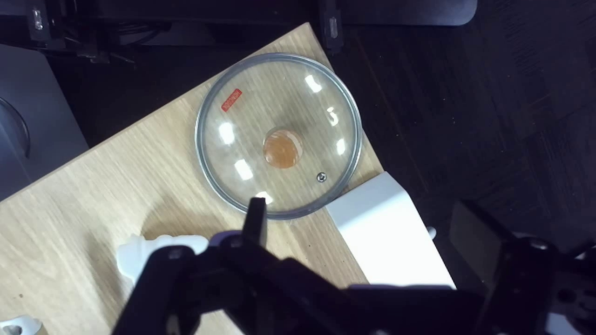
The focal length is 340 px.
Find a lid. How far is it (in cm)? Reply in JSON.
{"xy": [278, 134], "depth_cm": 30.6}
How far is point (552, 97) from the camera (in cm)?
130.8
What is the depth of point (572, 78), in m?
1.30
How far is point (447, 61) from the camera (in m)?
1.24
